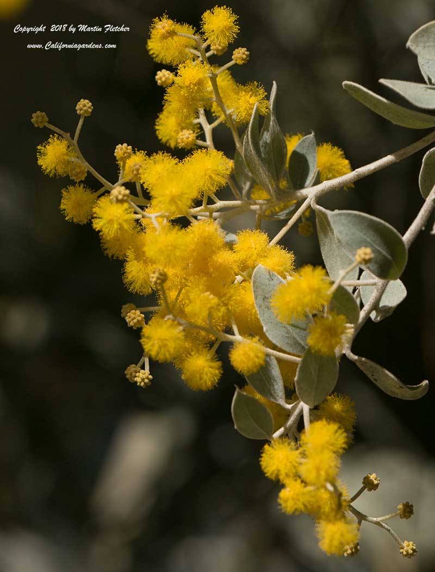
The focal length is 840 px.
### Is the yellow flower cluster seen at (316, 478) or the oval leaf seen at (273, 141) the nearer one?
The yellow flower cluster, it seems.

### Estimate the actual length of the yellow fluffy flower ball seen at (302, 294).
It comes to about 1.6 cm.

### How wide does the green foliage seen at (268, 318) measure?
Best guess: 1.2 cm.

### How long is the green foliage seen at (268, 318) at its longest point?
2.5 cm or so.

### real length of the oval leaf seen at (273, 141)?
3.0 cm.

